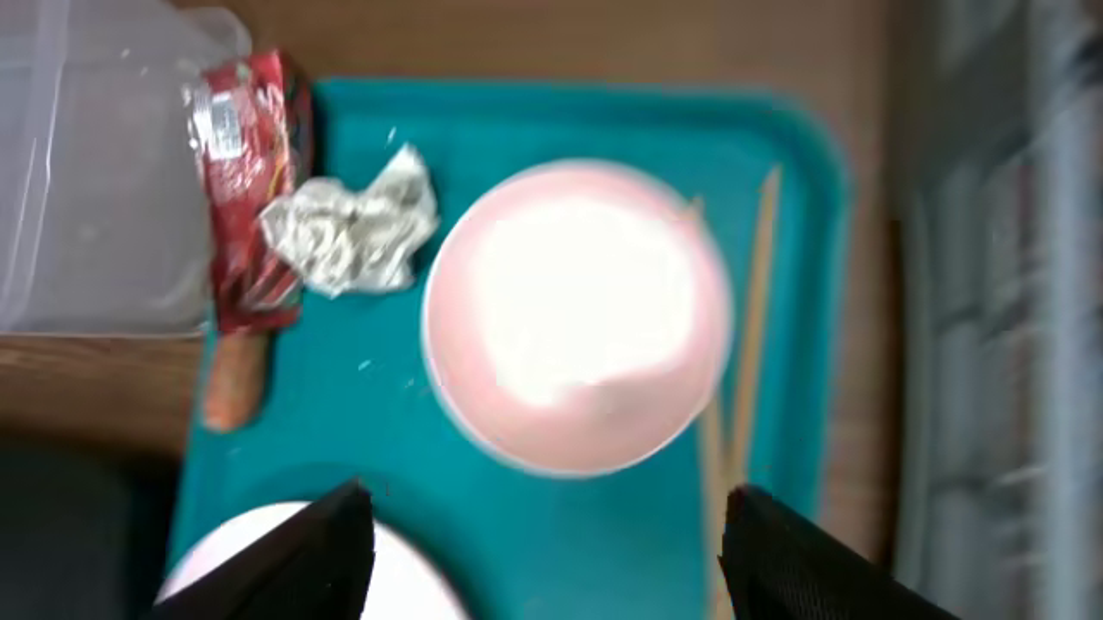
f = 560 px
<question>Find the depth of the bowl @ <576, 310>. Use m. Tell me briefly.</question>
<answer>Approximately 0.251 m.</answer>
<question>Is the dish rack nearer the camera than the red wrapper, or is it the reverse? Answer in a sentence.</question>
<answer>That's the dish rack.</answer>
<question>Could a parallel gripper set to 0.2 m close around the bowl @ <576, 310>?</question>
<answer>Yes</answer>
